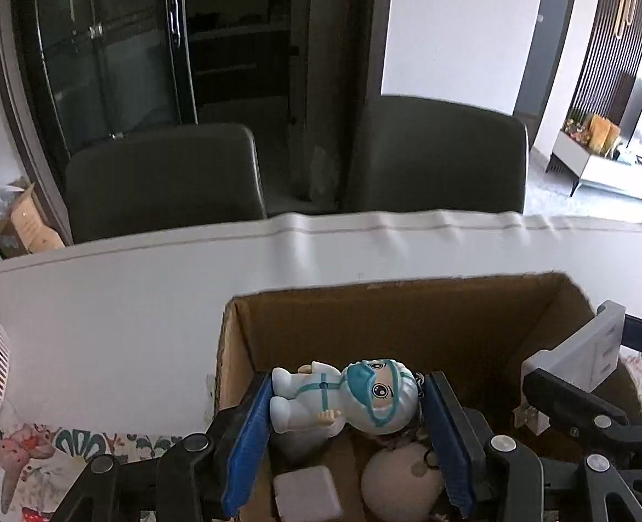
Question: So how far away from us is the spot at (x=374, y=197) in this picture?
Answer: 25.6 inches

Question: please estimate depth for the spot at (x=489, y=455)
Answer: 2.5 inches

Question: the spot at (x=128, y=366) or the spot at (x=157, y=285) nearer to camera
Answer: the spot at (x=128, y=366)

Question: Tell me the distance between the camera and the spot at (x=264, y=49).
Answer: 99.7 inches

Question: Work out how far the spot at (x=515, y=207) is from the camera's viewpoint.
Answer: 25.5 inches

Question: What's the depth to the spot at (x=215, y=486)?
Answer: 2.4 inches

